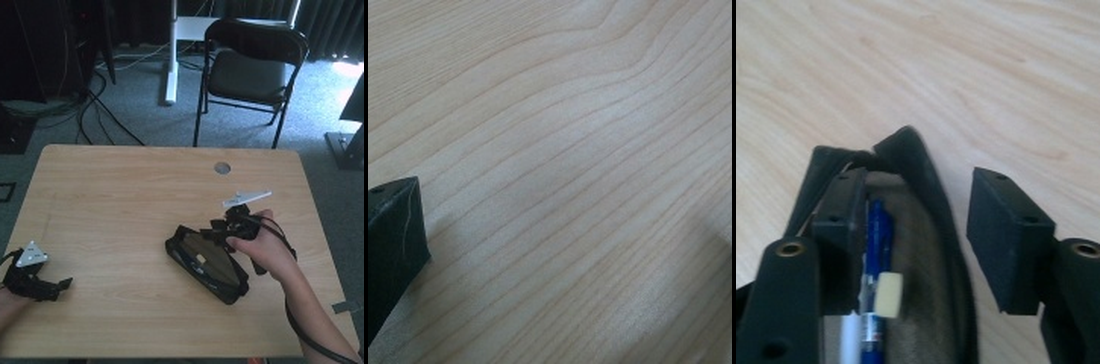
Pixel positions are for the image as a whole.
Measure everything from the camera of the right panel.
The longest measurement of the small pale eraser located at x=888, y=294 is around 0.024m.
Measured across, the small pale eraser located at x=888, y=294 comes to 0.014m.
